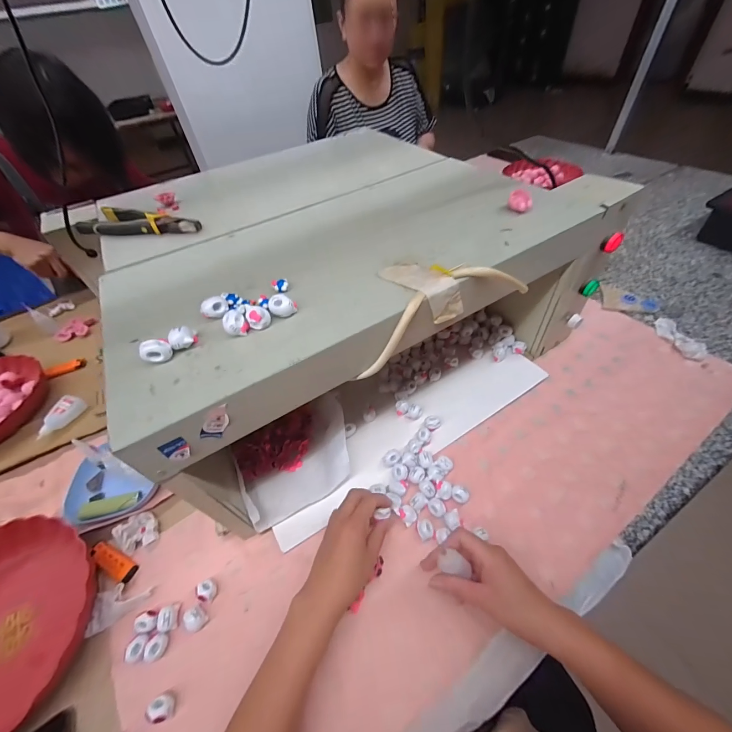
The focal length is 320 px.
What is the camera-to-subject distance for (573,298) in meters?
0.55

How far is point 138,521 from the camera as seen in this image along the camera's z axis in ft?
1.54

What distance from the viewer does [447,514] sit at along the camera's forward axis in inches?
17.15

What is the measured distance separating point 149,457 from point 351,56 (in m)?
1.34

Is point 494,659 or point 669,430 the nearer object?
point 494,659

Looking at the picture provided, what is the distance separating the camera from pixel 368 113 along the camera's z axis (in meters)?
1.11

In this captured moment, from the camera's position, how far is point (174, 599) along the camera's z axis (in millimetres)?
418

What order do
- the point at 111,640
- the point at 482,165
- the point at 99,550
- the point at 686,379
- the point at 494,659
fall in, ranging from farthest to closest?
the point at 482,165
the point at 686,379
the point at 99,550
the point at 111,640
the point at 494,659

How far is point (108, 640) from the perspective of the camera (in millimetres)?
396

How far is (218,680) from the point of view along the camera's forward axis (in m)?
0.37

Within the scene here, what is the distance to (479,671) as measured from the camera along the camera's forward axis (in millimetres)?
340

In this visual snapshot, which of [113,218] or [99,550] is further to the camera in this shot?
[113,218]

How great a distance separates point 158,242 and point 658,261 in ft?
3.53

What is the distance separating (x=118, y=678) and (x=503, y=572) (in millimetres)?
460

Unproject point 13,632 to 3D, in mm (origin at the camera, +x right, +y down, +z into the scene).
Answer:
(-449, 339, 408)

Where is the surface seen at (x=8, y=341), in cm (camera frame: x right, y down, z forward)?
(-90.7, -6.1, 81.2)

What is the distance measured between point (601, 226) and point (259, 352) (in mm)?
485

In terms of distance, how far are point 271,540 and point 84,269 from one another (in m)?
0.56

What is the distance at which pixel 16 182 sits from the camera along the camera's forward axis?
2.728 feet

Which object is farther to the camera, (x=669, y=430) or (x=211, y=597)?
(x=669, y=430)

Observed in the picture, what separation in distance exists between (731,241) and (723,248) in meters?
0.02

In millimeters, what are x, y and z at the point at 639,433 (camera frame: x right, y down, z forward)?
(429, 105, 502)

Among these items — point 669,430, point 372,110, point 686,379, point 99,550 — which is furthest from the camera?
point 372,110
